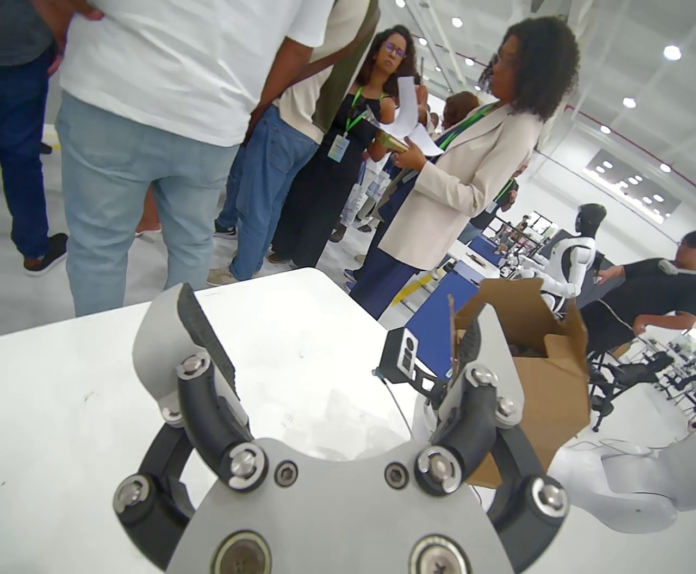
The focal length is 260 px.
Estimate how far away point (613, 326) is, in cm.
201.8
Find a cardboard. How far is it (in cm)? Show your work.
Pixel: (554, 377)
Endpoints: (484, 280), (586, 425)
Apparent size = sqrt((586 - 484)**2 + (425 - 280)**2) = 177 px
Real size ~ 11.1 cm
Distance from the camera = focal length * real size / apparent size = 260 * 11.1 / 177 = 16.3 cm
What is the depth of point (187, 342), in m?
0.081
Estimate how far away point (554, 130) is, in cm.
514.7
